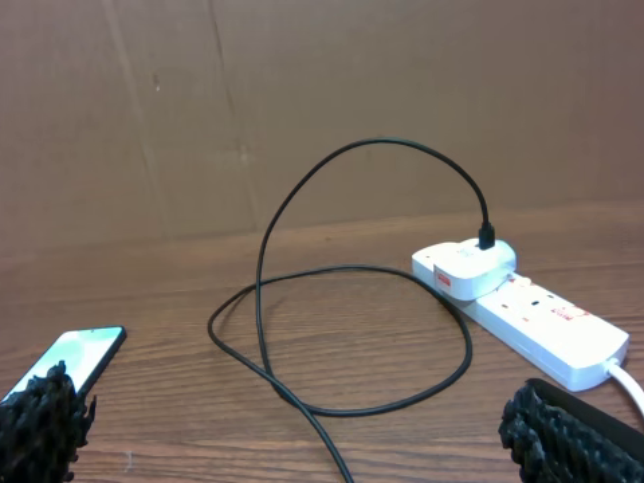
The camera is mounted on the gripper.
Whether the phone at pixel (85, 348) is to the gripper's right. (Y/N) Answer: N.
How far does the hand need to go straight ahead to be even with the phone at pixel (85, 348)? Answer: 0.277 m.
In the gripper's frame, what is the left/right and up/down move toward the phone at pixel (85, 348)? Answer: 0.224 m left, 0.209 m down.
